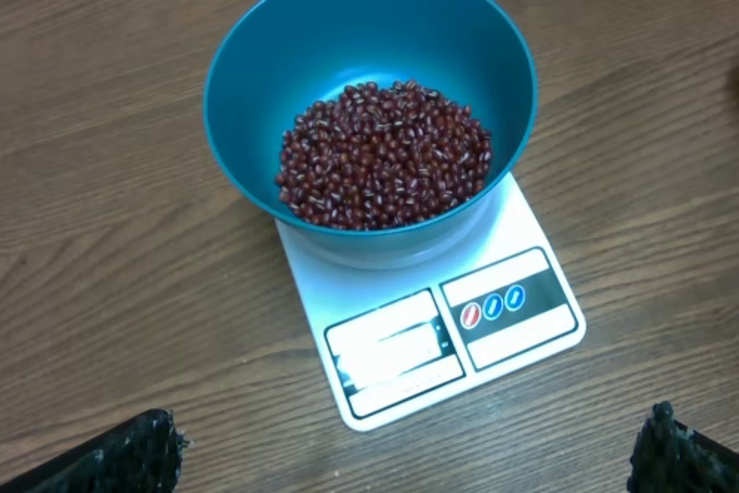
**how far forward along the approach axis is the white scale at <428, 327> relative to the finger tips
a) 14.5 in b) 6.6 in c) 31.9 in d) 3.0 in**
b)

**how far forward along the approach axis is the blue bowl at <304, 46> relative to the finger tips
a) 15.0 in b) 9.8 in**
b)

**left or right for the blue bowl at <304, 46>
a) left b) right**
a)

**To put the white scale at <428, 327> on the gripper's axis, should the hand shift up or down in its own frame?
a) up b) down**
b)

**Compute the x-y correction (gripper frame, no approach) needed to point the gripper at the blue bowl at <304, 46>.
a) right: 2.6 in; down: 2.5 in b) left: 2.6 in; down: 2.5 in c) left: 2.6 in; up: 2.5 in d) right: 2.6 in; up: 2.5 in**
c)

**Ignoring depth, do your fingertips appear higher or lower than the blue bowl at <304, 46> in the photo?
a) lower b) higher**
a)

